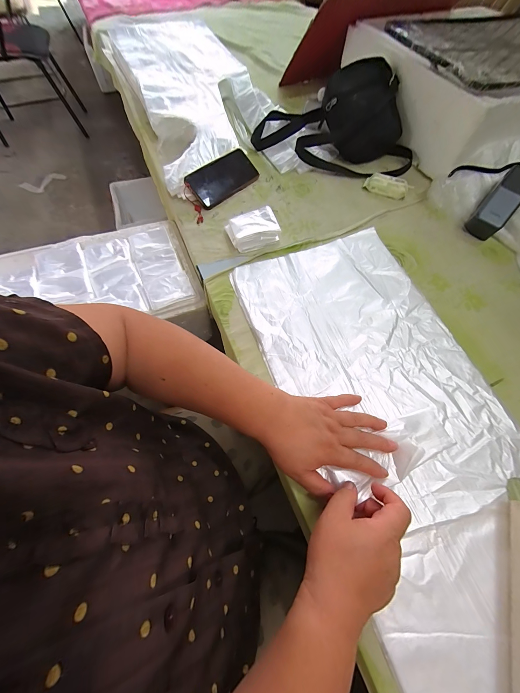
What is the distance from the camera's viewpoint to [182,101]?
67.2 cm

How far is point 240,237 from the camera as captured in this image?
0.49 metres

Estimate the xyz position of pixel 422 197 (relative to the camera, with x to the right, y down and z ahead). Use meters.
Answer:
(0.360, -0.331, 0.578)

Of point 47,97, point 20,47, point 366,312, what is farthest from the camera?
point 47,97

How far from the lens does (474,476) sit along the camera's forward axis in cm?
34.0

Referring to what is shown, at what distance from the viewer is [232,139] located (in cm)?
60.3

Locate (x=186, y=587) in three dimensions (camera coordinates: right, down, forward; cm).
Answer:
(-5.9, 19.4, 21.0)

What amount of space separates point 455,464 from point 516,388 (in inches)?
6.75

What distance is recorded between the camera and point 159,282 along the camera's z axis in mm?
516

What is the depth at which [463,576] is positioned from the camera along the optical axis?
0.29 m

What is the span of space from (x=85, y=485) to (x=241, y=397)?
0.16m

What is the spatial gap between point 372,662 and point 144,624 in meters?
0.25

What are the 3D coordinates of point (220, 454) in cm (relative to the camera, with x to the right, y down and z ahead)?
(-6.5, 17.8, 43.0)

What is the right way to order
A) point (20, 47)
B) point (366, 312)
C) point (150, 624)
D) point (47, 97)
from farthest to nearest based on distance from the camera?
point (47, 97) > point (20, 47) > point (366, 312) > point (150, 624)

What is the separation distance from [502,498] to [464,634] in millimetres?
154

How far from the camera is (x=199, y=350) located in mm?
306

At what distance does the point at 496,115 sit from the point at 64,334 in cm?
78.1

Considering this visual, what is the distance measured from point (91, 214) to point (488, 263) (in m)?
1.75

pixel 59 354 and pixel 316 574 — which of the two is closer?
pixel 59 354

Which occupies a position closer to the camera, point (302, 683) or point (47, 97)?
point (302, 683)

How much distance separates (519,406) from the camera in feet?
1.27

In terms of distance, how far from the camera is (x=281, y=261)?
19.26 inches

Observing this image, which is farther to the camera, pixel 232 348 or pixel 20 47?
pixel 20 47
